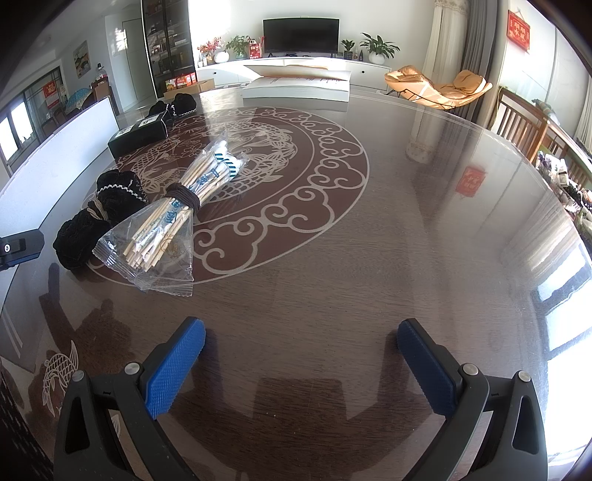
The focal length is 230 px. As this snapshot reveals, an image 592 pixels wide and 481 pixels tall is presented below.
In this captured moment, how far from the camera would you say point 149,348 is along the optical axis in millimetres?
104

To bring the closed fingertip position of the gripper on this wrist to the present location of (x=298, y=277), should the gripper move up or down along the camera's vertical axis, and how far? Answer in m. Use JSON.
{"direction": "up", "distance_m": 0.023}

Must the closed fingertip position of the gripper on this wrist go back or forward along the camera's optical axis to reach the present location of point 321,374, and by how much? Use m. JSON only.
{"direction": "back", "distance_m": 0.028}

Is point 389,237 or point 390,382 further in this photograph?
point 389,237

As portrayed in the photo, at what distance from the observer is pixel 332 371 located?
0.335ft

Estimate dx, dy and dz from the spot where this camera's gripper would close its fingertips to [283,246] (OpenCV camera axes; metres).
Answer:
(-0.012, -0.042, 0.018)

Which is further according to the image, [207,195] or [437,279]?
[207,195]

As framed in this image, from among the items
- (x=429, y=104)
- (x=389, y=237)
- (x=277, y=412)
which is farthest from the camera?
(x=429, y=104)

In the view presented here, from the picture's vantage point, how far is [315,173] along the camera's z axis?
7.70 inches

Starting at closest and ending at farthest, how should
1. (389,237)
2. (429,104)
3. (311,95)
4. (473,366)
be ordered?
1. (473,366)
2. (389,237)
3. (311,95)
4. (429,104)

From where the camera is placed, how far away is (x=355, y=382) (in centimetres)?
9.8

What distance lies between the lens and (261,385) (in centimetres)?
9.8

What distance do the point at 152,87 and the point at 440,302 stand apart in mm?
4602

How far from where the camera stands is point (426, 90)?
1212 millimetres

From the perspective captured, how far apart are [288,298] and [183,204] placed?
0.309 ft

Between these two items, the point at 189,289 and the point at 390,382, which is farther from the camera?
the point at 189,289

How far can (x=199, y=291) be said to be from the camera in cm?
12.7

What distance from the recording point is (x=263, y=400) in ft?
0.305

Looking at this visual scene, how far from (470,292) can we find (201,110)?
1.552ft

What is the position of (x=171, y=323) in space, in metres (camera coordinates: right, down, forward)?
(-0.076, 0.041, 0.114)

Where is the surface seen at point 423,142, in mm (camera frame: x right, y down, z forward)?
(170, -154, 254)

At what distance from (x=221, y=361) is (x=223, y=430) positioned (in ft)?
0.123

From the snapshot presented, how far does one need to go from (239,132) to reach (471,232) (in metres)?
0.282

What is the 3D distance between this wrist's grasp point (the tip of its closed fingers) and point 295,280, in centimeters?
2.2

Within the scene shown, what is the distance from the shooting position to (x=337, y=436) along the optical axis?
0.082m

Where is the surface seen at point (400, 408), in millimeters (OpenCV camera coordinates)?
(51, 78, 88)

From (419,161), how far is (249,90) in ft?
1.119
